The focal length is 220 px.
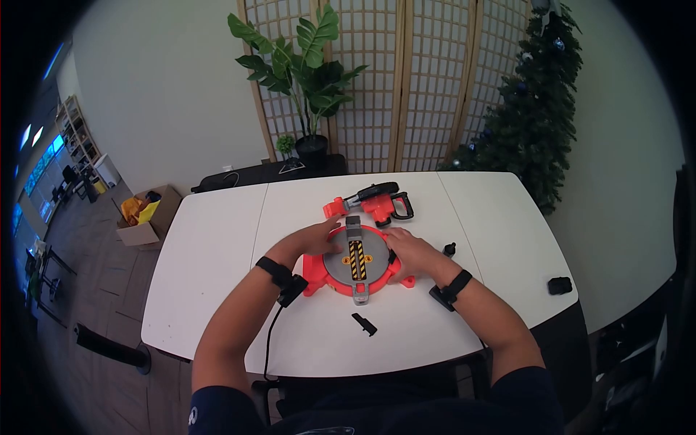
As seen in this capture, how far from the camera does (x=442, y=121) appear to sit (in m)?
1.191

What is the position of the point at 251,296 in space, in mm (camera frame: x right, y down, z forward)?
(-160, 119, 312)

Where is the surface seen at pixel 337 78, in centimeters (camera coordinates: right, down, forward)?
(-7.7, -71.3, 94.1)

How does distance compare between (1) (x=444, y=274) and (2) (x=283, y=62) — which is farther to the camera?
(2) (x=283, y=62)

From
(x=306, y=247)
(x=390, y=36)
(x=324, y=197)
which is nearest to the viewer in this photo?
(x=306, y=247)

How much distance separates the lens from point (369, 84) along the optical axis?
1011 mm

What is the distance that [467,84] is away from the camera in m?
0.986

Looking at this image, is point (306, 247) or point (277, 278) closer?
point (277, 278)

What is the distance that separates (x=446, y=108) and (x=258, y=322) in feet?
4.478

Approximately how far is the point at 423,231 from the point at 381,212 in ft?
0.418

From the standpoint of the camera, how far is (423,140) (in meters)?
1.282

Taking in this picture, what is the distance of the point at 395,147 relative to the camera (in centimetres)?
130.9

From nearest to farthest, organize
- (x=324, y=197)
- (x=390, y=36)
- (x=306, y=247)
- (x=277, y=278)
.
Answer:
(x=277, y=278), (x=306, y=247), (x=324, y=197), (x=390, y=36)

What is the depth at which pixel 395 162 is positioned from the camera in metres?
1.396

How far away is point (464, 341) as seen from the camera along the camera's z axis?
0.384m

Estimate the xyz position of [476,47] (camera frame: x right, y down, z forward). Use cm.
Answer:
(69.0, -96.6, 80.3)

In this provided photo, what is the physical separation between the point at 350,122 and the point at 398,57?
0.470 m

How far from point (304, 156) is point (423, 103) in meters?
0.743

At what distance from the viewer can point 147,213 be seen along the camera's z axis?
1.155 m

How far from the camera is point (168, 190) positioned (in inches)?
51.17

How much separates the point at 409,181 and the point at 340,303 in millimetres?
455

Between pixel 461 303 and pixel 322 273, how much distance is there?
0.975 ft
